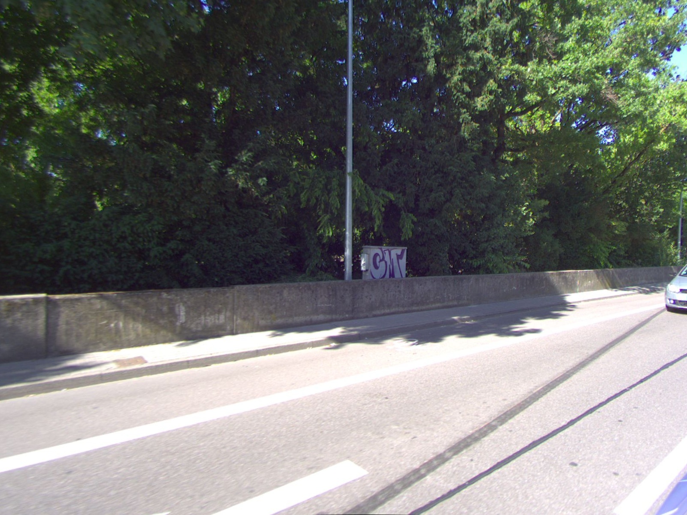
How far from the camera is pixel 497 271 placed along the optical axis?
41.3ft

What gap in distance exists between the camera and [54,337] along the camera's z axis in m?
5.80

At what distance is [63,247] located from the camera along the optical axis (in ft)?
23.2

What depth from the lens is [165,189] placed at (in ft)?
25.3

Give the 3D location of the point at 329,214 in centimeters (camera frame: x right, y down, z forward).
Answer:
(-33, -104, 1073)

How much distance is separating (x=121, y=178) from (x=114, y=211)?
59 cm

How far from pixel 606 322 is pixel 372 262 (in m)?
5.43

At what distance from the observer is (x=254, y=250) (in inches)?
352

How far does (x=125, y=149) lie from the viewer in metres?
7.32

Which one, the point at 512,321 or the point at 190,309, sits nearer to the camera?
the point at 190,309

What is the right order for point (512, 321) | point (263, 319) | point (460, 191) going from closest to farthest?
point (263, 319) → point (512, 321) → point (460, 191)

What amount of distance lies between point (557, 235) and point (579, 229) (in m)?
0.96

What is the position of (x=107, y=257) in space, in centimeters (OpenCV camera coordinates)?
(-399, 0, 746)

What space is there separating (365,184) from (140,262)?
581 centimetres

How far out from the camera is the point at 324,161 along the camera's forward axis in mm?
11001

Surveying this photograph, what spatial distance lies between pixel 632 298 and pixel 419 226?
8.68m

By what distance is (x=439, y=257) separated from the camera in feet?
39.5

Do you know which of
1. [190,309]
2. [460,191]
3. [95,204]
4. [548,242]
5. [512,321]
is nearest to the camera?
[190,309]

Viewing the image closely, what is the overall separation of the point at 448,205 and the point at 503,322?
3.60 m

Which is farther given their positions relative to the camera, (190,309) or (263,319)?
(263,319)

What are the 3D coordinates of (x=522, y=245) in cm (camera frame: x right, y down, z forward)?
(588, -37, 1373)

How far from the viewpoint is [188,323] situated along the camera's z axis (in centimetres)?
681

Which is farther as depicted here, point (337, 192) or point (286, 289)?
point (337, 192)
